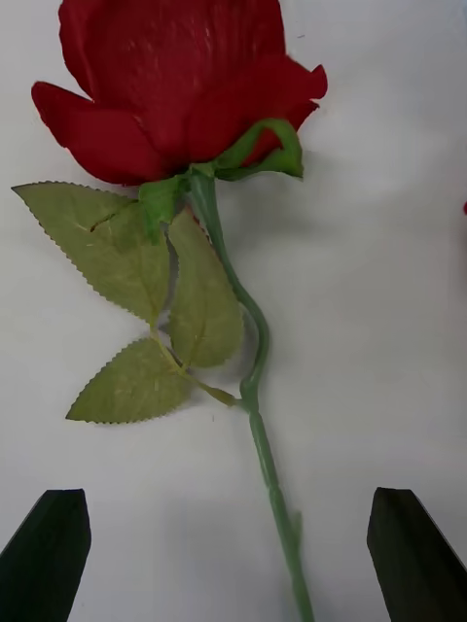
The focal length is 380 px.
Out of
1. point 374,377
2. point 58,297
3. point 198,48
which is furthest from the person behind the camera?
point 58,297

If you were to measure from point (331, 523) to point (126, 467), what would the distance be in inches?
3.51

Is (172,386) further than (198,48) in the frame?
Yes

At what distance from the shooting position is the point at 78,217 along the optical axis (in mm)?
148

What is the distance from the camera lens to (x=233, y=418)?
159 millimetres

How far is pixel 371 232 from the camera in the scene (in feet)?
0.492

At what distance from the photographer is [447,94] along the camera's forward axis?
145 mm

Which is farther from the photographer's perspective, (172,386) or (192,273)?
(172,386)

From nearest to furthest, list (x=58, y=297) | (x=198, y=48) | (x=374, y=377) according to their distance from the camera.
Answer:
(x=198, y=48), (x=374, y=377), (x=58, y=297)

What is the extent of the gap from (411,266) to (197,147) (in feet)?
0.300

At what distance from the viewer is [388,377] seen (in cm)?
14.8

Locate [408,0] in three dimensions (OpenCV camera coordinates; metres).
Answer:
(0.070, -0.123, 0.149)

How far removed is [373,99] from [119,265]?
0.397 ft

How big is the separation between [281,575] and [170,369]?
0.096 meters

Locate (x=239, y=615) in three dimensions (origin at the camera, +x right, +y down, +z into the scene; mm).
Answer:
(4, 127, 157)

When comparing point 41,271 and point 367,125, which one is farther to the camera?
point 41,271

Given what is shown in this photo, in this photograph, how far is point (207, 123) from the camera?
0.368 ft

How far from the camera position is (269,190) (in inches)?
6.23

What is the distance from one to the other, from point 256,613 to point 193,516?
46 mm

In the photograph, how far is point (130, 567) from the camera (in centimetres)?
16.7

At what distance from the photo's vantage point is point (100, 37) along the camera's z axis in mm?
109

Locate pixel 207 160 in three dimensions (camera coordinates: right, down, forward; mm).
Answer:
(-8, -49, 124)

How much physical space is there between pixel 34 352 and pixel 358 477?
153 mm
